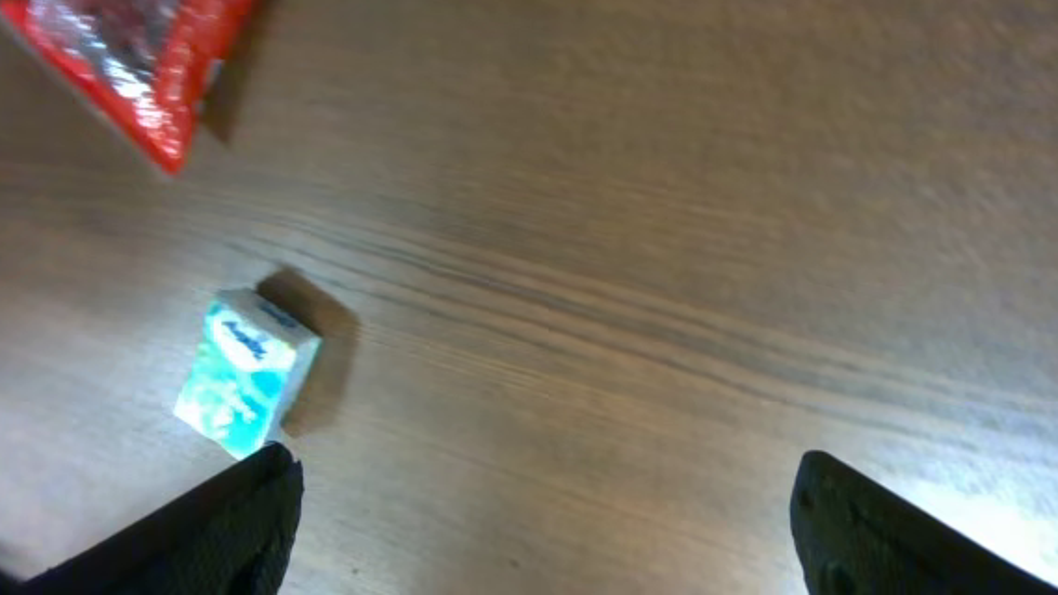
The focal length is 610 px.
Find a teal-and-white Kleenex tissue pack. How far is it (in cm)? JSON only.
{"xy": [257, 350], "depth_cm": 28.8}
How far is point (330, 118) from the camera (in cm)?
28.0
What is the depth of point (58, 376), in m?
0.393
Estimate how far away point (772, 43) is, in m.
0.210
